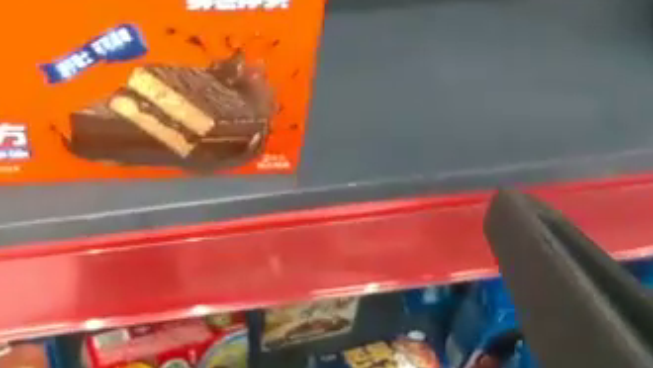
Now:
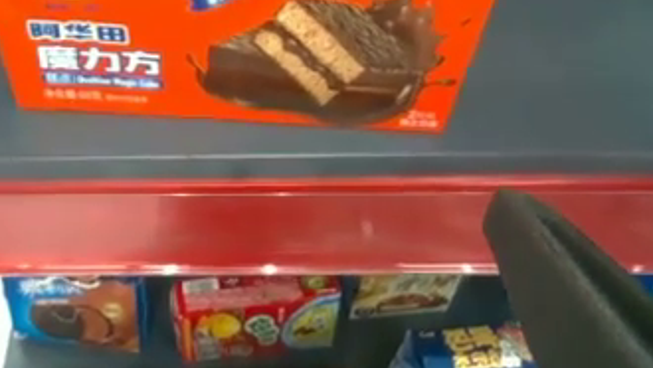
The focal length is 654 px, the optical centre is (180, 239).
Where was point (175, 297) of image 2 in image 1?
[87, 353]
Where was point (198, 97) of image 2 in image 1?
[68, 162]
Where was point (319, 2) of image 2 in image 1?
[163, 67]
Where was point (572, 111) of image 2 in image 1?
[408, 140]
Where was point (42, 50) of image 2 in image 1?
out of view
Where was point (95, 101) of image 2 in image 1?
out of view
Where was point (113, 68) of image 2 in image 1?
out of view
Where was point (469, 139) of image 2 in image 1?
[321, 175]
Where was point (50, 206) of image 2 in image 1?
out of view
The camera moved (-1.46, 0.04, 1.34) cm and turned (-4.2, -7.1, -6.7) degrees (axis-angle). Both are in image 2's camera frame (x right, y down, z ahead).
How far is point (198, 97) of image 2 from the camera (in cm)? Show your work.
Same point in image 1: (68, 162)
Lens distortion: small
With the camera's turn undone = (68, 162) rotated by (4.2, 7.1, 6.7) degrees = (162, 106)
Shift in x = 162 - 198 = -36 px
Pixels from centre = 162 - 180 = -18 px
Depth = (focal length * move right - pixels from centre * move ahead) / shift = (654 * (-1.46) - (-18) * 1.34) / (-36) = (-954.84 - (-24.12)) / (-36) = -930.72 / (-36) = 25.9 cm
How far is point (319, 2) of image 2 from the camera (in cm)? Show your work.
Same point in image 1: (163, 67)
Lens distortion: small
With the camera's turn undone = (163, 67) rotated by (4.2, 7.1, 6.7) degrees = (268, 17)
Shift in x = 268 - 319 = -51 px
Pixels from centre = 268 - 180 = 88 px
Depth = (focal length * move right - pixels from centre * move ahead) / shift = (654 * (-1.46) - 88 * 1.34) / (-51) = (-954.84 - 117.92) / (-51) = -1072.76 / (-51) = 21.0 cm
